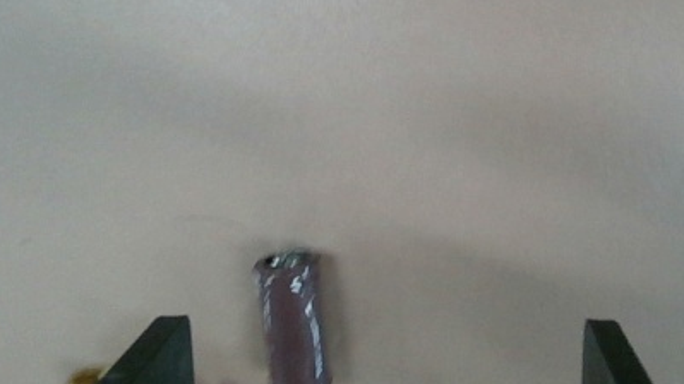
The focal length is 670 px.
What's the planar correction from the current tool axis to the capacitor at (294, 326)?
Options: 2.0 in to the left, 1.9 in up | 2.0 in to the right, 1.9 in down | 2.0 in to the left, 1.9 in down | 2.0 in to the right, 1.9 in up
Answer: 2.0 in to the left, 1.9 in down
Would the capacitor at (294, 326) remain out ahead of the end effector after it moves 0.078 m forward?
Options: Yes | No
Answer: Yes
